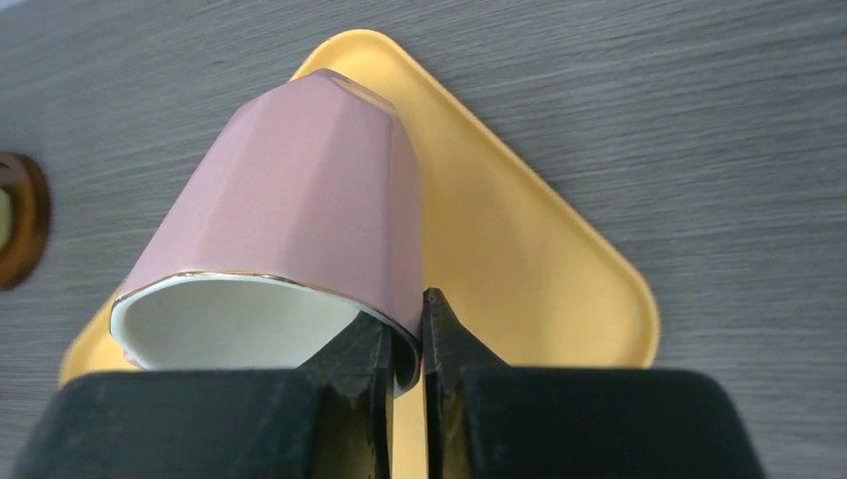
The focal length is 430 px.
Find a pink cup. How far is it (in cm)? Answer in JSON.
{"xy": [284, 248], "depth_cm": 9.6}
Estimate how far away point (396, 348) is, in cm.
11.0
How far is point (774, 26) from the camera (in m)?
0.171
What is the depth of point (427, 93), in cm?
21.8
